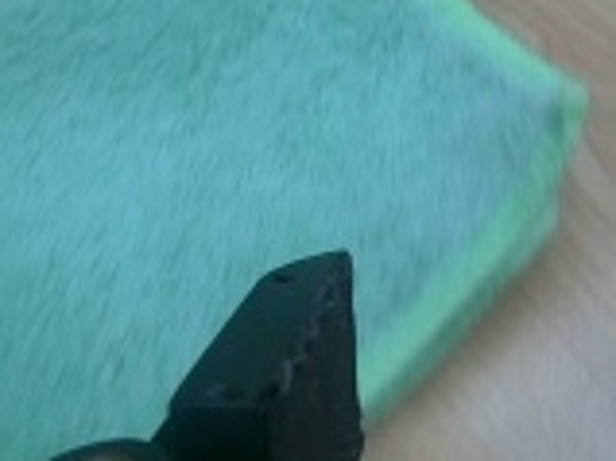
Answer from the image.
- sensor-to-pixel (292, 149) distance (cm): 16.4
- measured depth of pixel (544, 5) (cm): 17.1
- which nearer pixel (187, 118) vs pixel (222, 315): pixel (222, 315)
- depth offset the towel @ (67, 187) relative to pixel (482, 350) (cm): 3.4
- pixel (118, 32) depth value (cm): 18.9
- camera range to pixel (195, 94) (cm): 17.7
